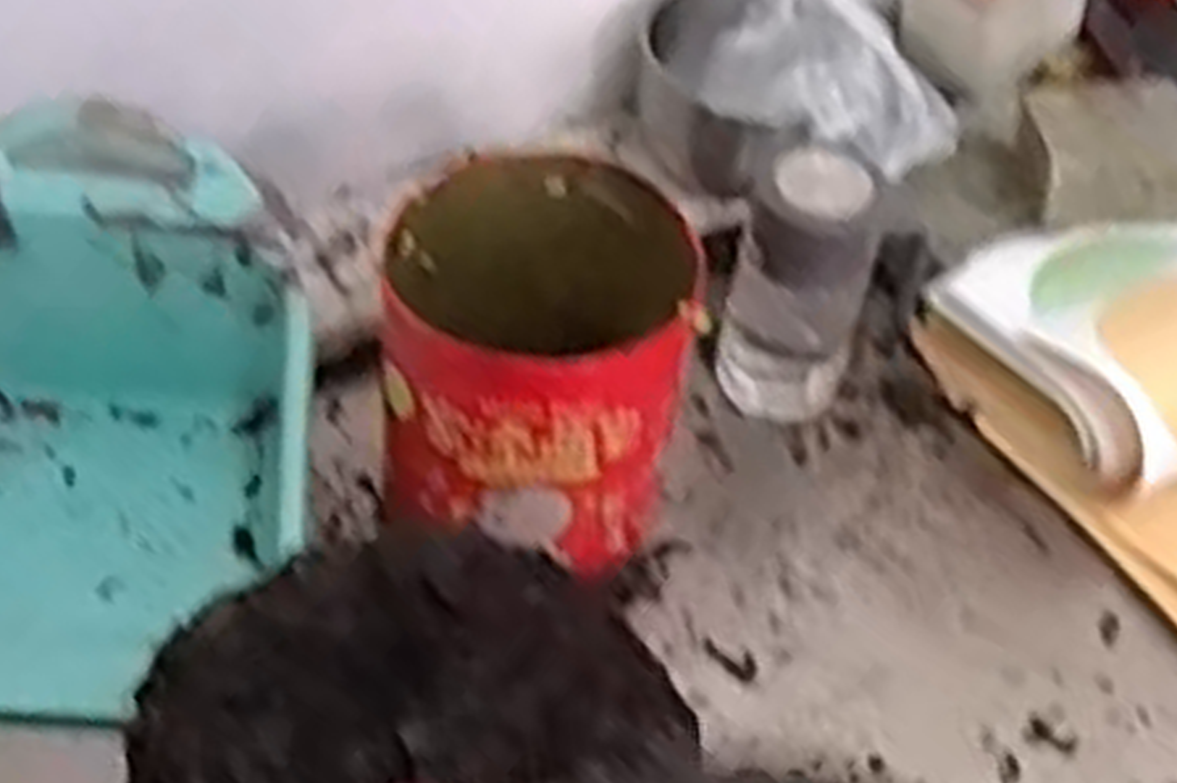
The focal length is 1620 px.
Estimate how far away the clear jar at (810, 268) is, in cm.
94.8
